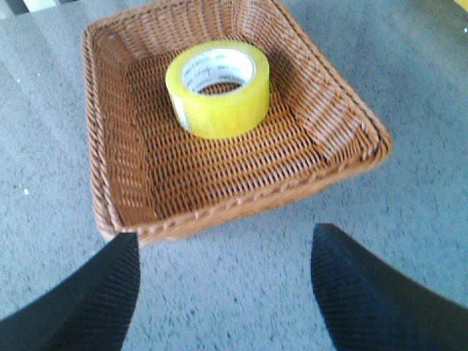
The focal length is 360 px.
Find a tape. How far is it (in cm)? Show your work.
Pixel: (218, 116)
Edges: (167, 89), (268, 89)
Size in pixels = 268 - 167 = 101 px
True size ≈ 10.2 cm
Distance = focal length · true size / size in pixels = 360 · 10.2 / 101 = 36.4 cm
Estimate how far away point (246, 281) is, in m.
0.295
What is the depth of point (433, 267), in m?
0.286
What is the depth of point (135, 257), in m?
0.110
